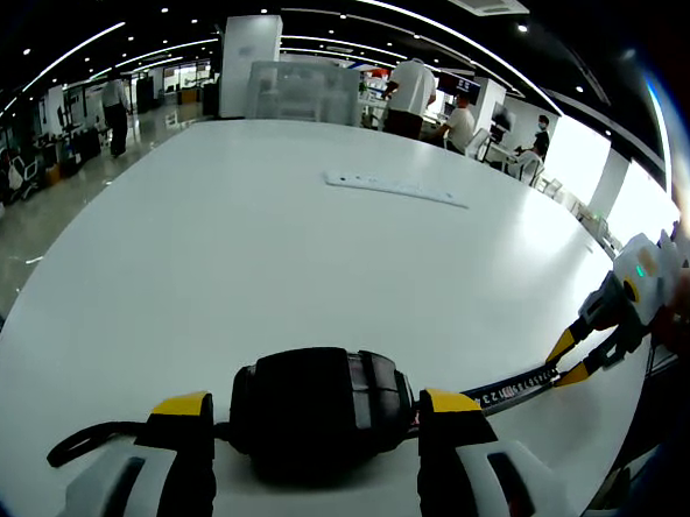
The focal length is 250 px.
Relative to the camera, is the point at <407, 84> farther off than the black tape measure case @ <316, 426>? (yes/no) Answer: Yes
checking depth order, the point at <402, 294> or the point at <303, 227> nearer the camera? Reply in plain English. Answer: Checking the point at <402, 294> against the point at <303, 227>, the one with less depth is the point at <402, 294>.
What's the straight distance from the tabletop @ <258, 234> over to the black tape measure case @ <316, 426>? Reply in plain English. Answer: The direct distance between the tabletop @ <258, 234> and the black tape measure case @ <316, 426> works out to 229 millimetres.
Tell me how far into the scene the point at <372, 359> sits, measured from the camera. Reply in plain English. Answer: From where the picture was taken, the point at <372, 359> is about 89 millimetres away.
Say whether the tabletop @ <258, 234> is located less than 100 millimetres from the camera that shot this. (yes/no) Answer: No
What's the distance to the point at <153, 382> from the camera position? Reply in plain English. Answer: Looking through the camera, the point at <153, 382> is about 118 millimetres away.
